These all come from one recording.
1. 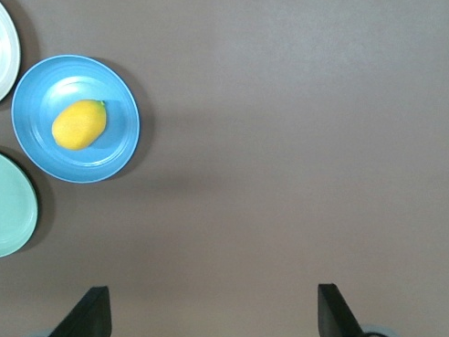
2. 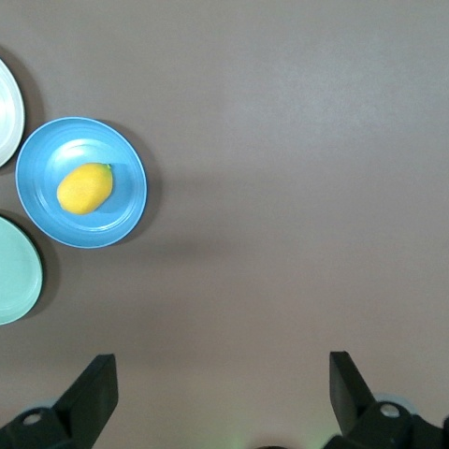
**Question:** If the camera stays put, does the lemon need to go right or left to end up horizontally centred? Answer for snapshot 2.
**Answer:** Right.

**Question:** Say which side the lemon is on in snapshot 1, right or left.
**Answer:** Left.

